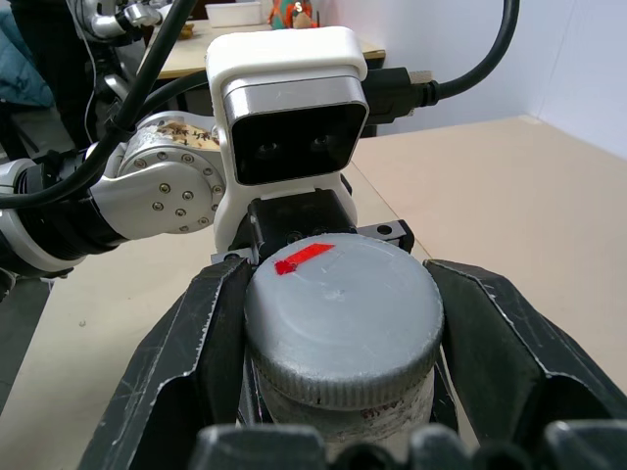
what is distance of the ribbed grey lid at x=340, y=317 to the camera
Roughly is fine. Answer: Somewhere near 3 in.
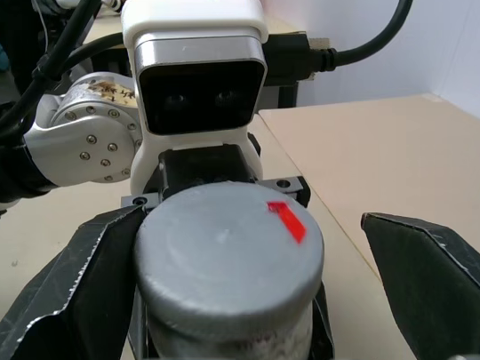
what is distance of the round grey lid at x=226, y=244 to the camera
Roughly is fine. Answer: Somewhere near 3 in.
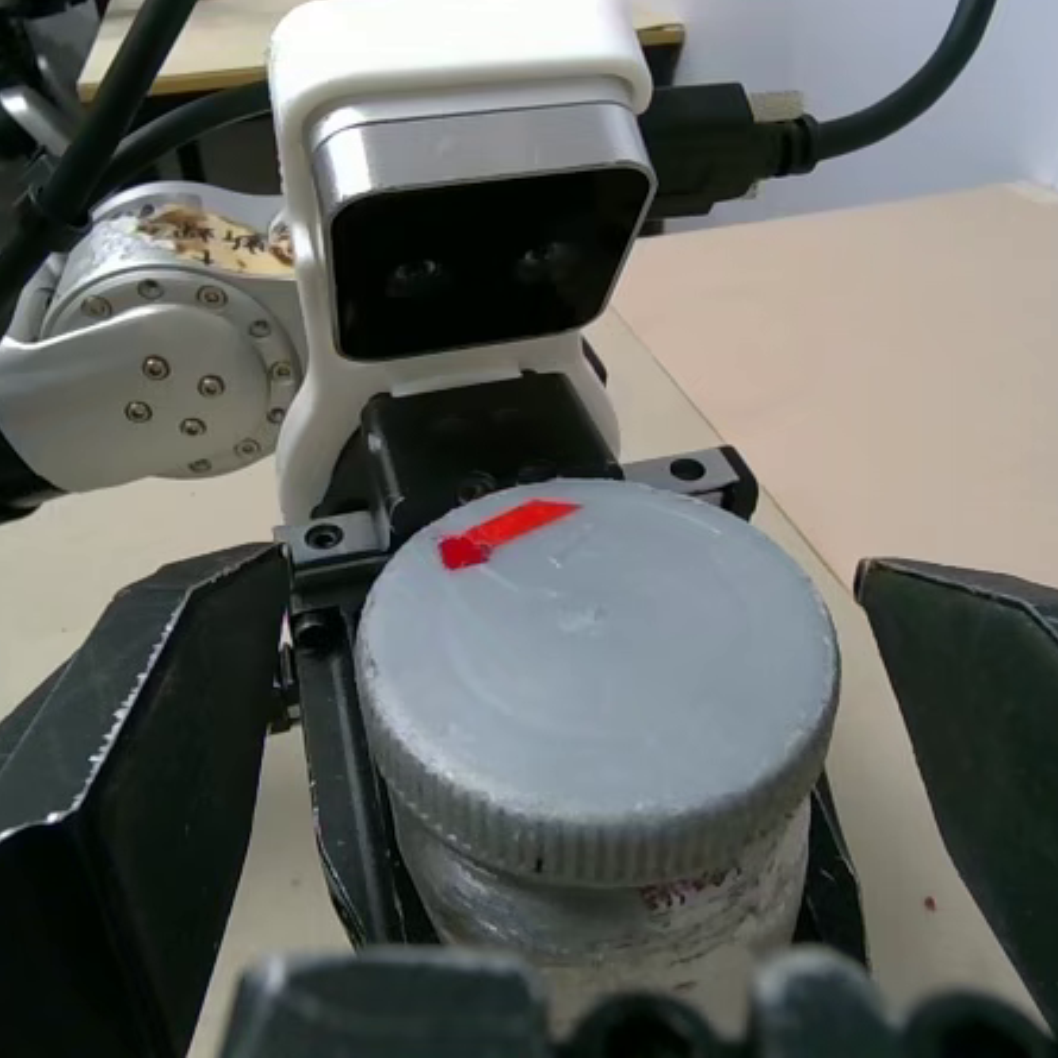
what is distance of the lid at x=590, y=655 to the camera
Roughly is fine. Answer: Somewhere near 3 in.
